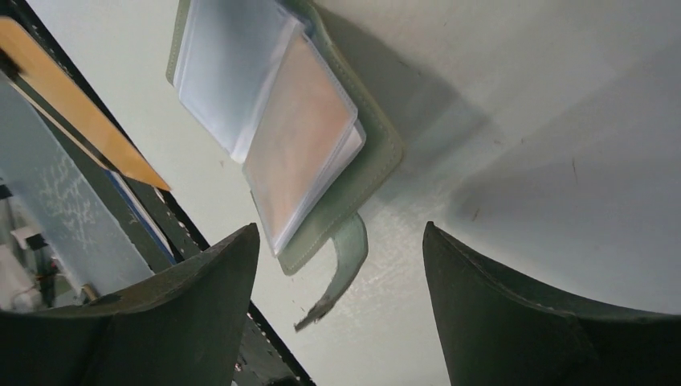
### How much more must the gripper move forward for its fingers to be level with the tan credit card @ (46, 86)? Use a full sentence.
In the gripper's forward direction, the gap from the tips to the tan credit card @ (46, 86) measures 3.5 centimeters.

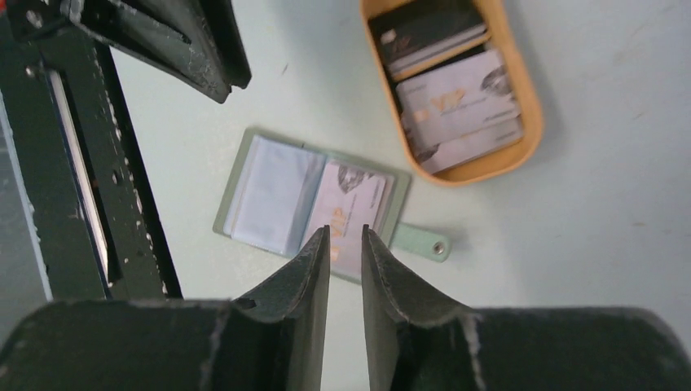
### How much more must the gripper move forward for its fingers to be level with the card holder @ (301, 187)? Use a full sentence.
In the gripper's forward direction, the gap from the tips to the card holder @ (301, 187) measures 12.1 centimeters.

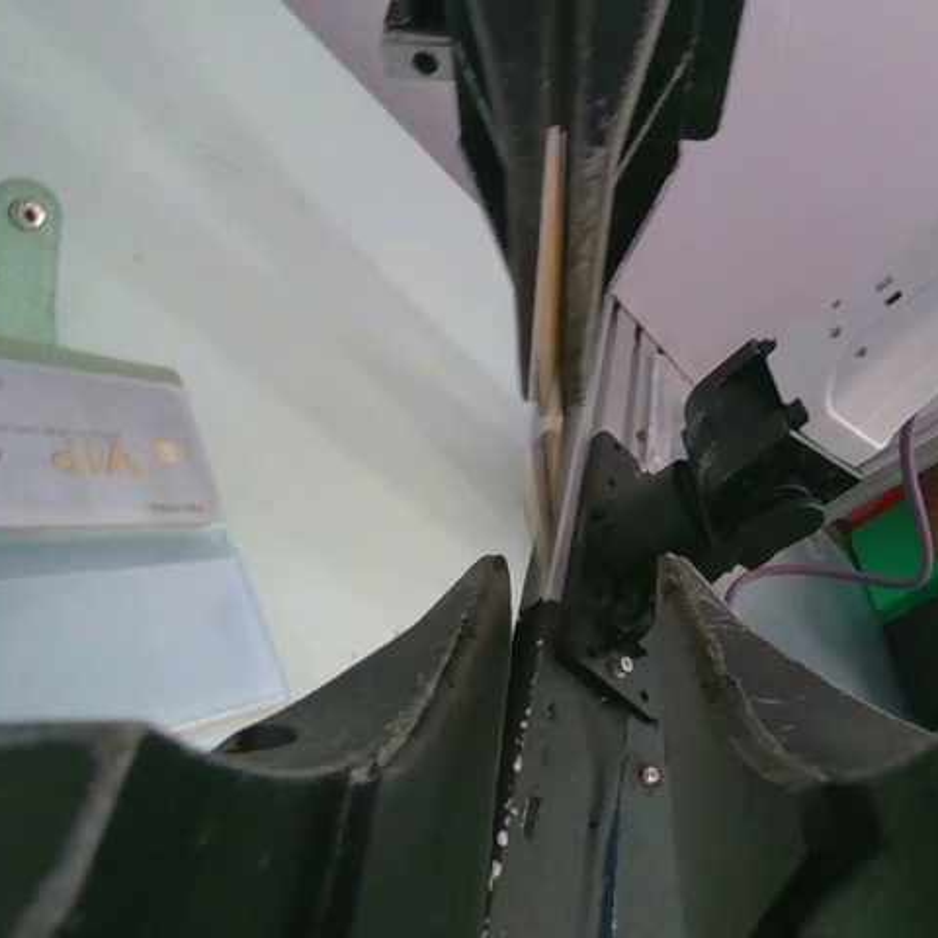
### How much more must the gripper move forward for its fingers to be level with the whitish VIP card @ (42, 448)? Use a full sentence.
In the gripper's forward direction, the gap from the tips to the whitish VIP card @ (42, 448) measures 8.4 centimeters.

